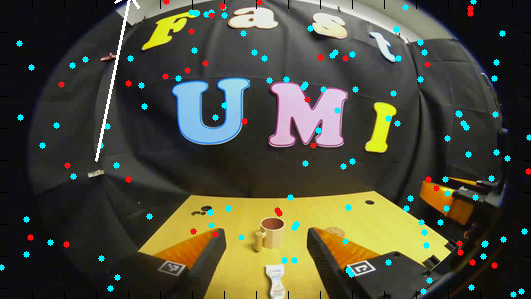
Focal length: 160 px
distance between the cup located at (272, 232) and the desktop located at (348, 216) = 39.6 centimetres
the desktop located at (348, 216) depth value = 58.7 centimetres
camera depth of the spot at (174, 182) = 71.8 centimetres
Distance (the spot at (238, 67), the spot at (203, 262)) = 70.9 centimetres
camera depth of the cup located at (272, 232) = 41.0 centimetres
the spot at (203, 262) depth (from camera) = 7.8 centimetres
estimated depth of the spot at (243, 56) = 58.5 centimetres
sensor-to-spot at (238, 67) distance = 59.6 centimetres
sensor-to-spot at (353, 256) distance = 7.5 centimetres
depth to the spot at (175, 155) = 67.5 centimetres
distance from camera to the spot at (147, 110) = 60.3 centimetres
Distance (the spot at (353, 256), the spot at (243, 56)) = 76.1 centimetres
